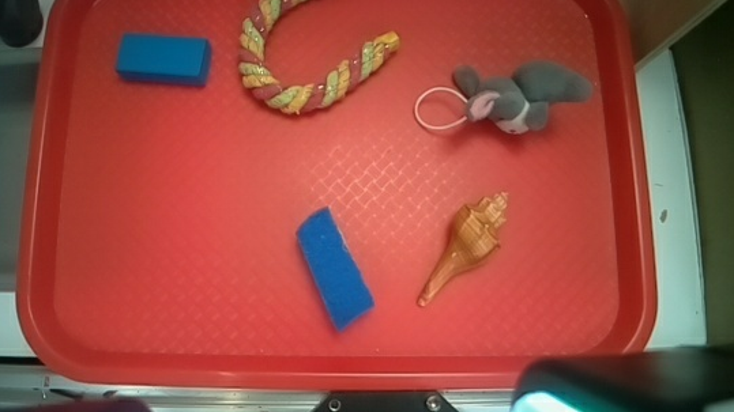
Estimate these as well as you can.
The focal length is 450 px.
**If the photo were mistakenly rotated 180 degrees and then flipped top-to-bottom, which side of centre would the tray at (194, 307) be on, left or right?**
right

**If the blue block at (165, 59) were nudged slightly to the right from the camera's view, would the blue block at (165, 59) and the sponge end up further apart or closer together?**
closer together

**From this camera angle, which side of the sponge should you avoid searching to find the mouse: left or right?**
left

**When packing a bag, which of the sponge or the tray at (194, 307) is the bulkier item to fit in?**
the tray

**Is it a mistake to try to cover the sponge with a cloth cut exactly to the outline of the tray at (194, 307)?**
no

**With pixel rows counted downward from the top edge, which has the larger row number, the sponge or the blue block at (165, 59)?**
the sponge

